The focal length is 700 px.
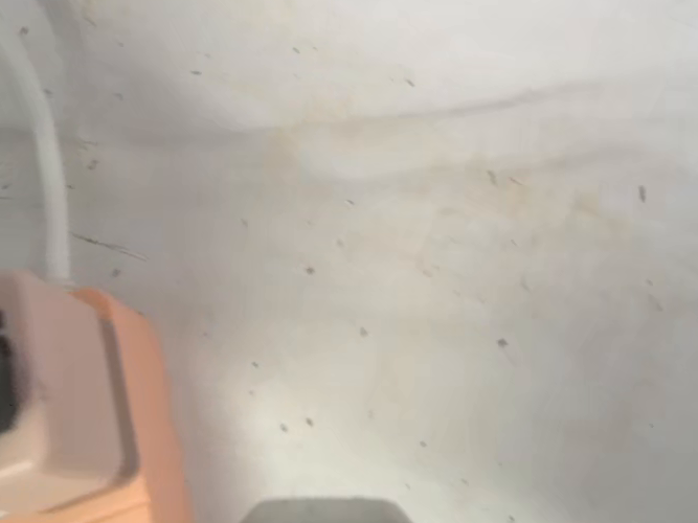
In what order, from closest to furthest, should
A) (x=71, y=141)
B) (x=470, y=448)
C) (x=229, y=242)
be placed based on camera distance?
1. (x=470, y=448)
2. (x=229, y=242)
3. (x=71, y=141)

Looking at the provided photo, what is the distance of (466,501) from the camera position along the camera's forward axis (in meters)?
0.194

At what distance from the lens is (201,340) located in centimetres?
21.6

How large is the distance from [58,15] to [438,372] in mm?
194

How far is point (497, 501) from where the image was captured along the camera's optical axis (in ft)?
0.634

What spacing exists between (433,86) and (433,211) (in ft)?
0.139

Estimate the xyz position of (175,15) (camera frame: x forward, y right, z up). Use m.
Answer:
(0.257, -0.066, 0.088)

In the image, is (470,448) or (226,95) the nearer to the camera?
(470,448)

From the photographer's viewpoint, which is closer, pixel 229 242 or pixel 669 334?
pixel 669 334

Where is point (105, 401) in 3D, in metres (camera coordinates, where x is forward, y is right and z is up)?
(0.169, -0.059, -0.030)

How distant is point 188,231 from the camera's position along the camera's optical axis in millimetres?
229

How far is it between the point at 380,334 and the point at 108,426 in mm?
80

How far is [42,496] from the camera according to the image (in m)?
0.156

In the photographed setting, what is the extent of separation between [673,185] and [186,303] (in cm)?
15.1

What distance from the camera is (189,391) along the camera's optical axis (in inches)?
8.35

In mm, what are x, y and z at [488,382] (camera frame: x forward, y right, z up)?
(202, 38, -30)

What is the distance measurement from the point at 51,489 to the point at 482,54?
175 mm

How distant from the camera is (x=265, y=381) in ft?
0.688

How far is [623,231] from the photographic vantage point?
21.0 centimetres

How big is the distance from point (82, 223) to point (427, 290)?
11.8 centimetres

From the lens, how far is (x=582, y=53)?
0.229 metres

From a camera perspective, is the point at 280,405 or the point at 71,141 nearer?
the point at 280,405

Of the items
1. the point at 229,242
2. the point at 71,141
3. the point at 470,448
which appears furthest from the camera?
the point at 71,141
